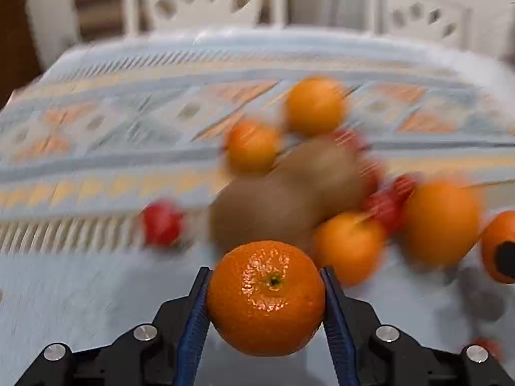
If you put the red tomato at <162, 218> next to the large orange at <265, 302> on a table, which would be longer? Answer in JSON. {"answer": "large orange"}
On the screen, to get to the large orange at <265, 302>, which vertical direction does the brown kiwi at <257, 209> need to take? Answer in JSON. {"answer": "down"}
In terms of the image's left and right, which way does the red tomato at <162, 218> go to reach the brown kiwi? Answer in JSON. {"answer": "right"}
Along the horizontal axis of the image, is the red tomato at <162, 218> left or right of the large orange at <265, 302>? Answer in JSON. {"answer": "left"}
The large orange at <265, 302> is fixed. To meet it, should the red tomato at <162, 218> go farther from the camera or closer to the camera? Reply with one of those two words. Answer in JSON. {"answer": "closer"}
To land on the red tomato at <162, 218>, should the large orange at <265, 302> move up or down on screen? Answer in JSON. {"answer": "up"}
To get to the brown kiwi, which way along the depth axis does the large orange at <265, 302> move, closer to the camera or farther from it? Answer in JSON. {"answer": "farther"}
